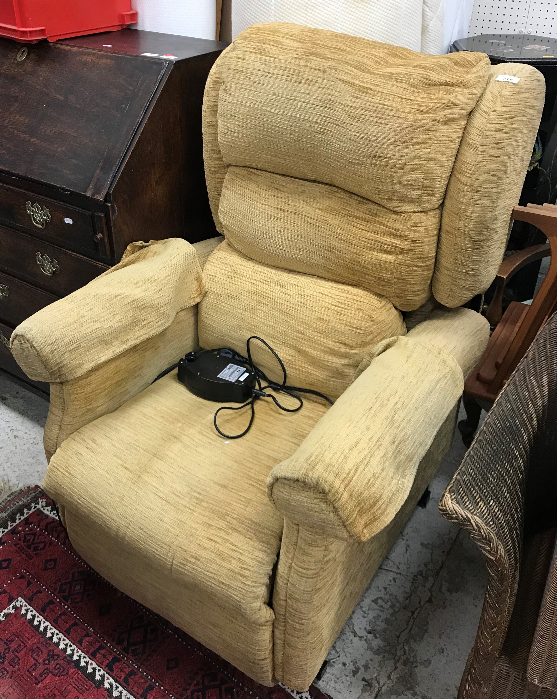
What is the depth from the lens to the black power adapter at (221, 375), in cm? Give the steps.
Edge pixels: (177, 376), (254, 376)
Physical size across the line of sight: about 16.5 cm
Size in pixels = 254 - 177 = 77 px
Focal length: about 570 px
Depth = focal length * physical size / size in pixels = 570 * 16.5 / 77 = 122.1 cm
